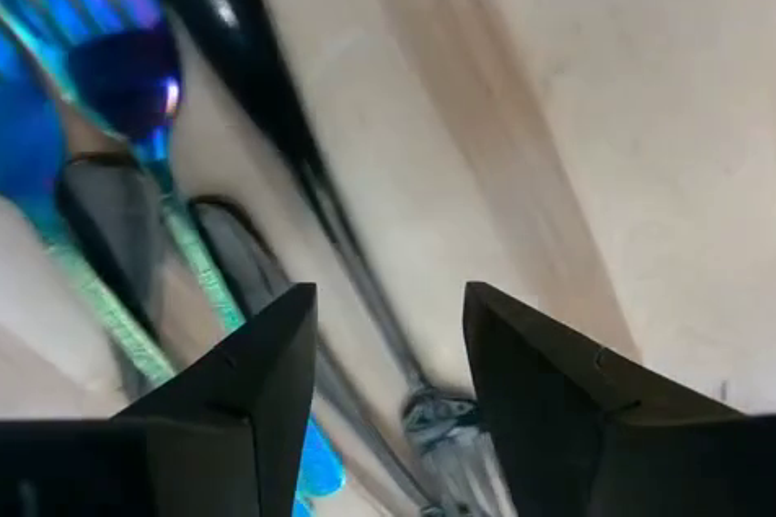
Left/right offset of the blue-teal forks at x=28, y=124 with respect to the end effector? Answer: left 74 millimeters
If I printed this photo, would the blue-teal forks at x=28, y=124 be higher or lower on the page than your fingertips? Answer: higher
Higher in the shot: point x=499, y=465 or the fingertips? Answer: the fingertips
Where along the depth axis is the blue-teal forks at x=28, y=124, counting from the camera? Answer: approx. 103 millimeters
